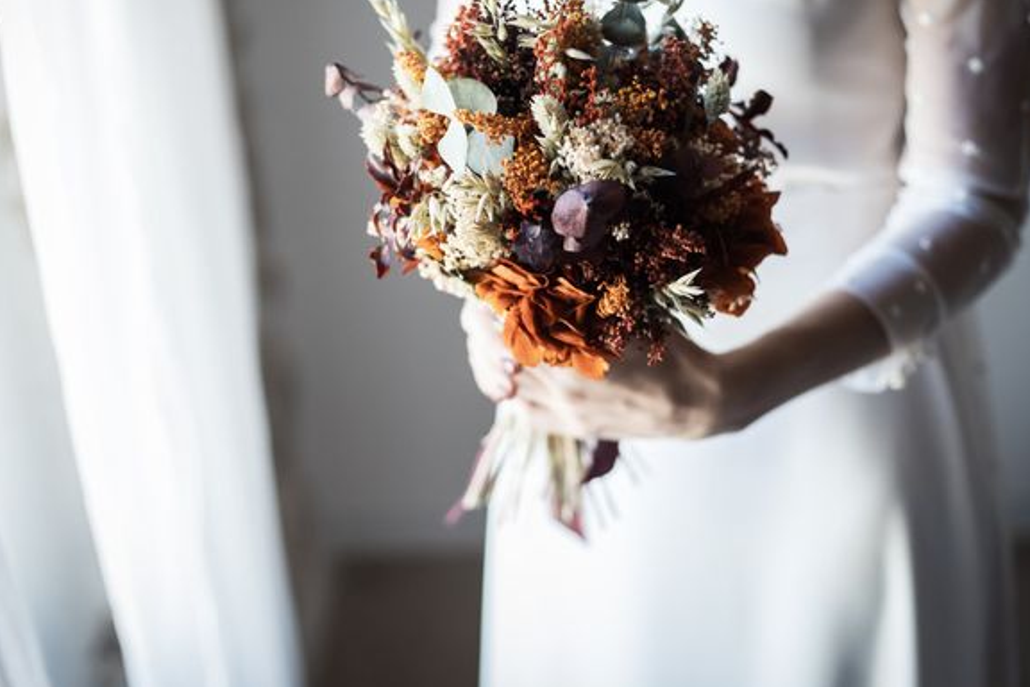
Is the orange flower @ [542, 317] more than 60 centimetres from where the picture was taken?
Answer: Yes
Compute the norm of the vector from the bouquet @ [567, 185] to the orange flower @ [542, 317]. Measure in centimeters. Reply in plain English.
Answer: Around 8.7 centimetres, point to point.
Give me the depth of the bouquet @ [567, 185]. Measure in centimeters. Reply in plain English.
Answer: Around 93.0 centimetres.
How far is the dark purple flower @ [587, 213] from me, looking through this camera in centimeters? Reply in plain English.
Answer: Somewhere near 89.6 centimetres.
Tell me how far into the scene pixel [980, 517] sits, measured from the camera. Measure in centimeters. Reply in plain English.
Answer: 124.1 centimetres or so.
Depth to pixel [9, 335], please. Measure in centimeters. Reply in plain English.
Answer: Somewhere near 123.8 centimetres.
